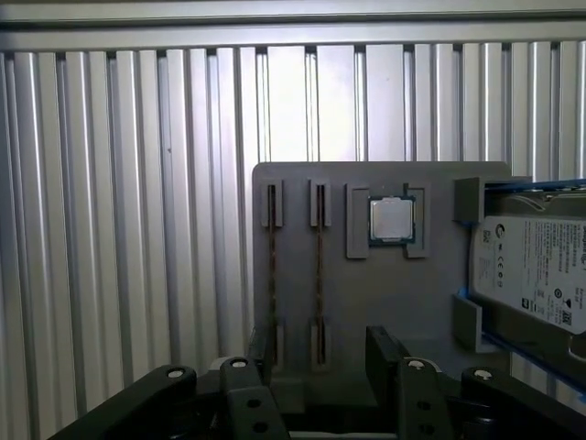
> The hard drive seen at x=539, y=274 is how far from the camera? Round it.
21 cm or so.
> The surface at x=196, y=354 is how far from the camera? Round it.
30 cm or so.
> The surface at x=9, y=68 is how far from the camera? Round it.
28 cm or so.
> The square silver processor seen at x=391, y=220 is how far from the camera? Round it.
27 cm or so.
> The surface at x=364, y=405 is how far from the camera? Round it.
29 cm or so.
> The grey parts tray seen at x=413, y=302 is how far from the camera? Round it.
29 cm or so.
